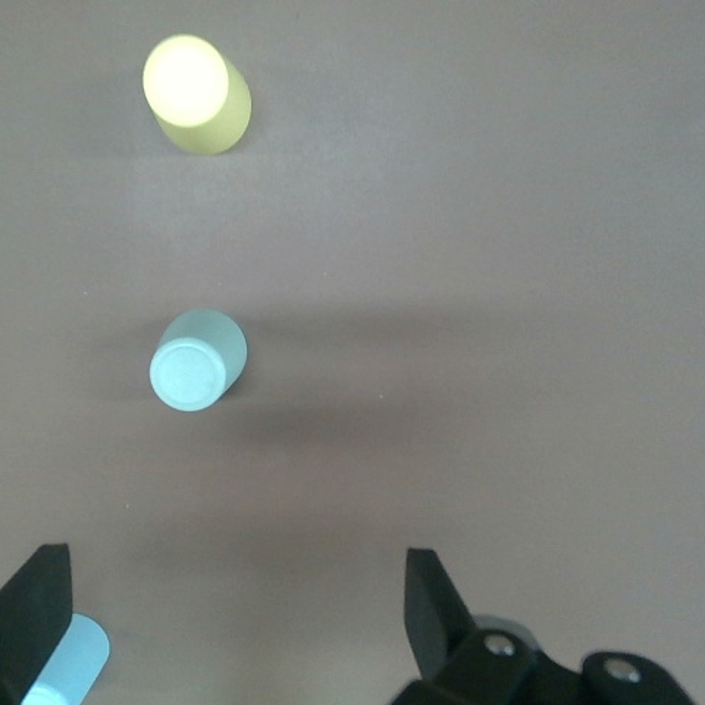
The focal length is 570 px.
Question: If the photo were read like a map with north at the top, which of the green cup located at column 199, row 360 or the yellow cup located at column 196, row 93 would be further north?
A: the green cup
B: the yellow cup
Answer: B: the yellow cup

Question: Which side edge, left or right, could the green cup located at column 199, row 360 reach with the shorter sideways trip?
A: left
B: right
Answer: A: left

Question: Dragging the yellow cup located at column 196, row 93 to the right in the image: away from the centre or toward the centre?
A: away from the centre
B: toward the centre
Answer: B: toward the centre

